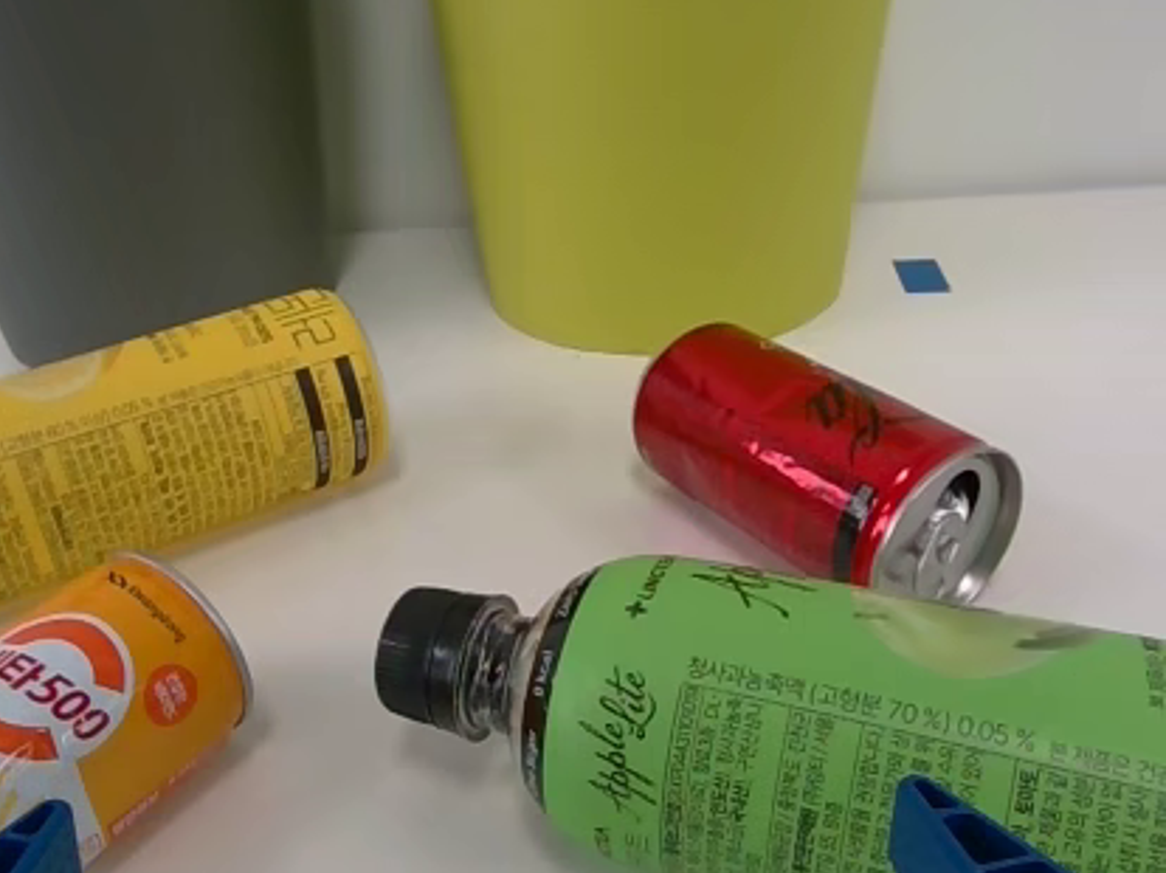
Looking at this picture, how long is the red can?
110 mm
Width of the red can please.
51 mm
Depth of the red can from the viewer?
280 mm
